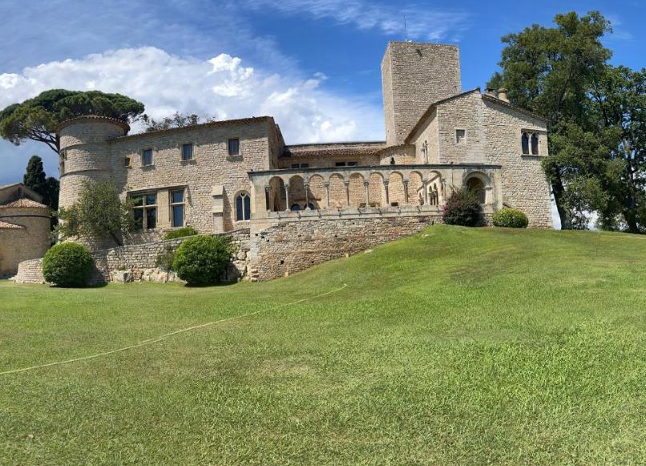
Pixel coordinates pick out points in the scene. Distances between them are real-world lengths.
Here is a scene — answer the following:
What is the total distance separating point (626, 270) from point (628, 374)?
31.5 feet

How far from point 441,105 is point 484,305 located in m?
24.5

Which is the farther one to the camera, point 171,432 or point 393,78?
point 393,78

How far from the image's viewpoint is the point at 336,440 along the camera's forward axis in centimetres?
708

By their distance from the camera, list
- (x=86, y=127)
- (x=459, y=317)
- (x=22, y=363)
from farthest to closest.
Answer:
(x=86, y=127) > (x=459, y=317) > (x=22, y=363)

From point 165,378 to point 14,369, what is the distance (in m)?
2.87

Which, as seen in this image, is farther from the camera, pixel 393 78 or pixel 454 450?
pixel 393 78

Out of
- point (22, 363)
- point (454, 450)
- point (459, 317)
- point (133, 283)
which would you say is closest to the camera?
point (454, 450)

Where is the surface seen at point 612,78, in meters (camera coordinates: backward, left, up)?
(-43.78, -21.48, 11.44)

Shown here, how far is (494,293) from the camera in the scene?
15.5 meters

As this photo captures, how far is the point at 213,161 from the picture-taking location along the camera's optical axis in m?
39.8

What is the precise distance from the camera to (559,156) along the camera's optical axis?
3770cm

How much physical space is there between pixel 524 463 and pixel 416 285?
12.0 metres

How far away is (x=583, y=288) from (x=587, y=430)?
28.9 feet

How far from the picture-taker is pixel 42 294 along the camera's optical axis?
23926 mm

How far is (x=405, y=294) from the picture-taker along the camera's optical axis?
16881 mm

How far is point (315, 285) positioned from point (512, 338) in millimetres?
11432

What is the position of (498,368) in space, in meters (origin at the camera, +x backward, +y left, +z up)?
(-9.16, -2.74, -2.12)

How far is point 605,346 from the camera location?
9.73m

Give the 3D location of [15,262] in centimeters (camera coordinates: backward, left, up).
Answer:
(-4571, 2375, -231)

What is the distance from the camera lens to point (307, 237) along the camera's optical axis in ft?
96.5

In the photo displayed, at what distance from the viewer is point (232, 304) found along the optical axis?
18.6 meters

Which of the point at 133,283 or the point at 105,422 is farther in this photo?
the point at 133,283
